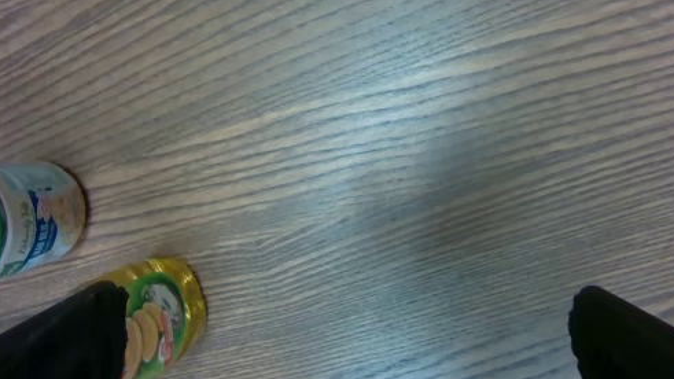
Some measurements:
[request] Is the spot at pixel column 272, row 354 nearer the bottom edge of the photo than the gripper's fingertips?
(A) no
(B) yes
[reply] (B) yes
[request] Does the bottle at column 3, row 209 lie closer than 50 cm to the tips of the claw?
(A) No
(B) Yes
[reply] (B) Yes
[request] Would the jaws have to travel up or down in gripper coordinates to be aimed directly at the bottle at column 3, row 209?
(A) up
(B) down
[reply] (B) down
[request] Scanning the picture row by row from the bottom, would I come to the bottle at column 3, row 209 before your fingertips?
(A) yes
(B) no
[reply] (B) no
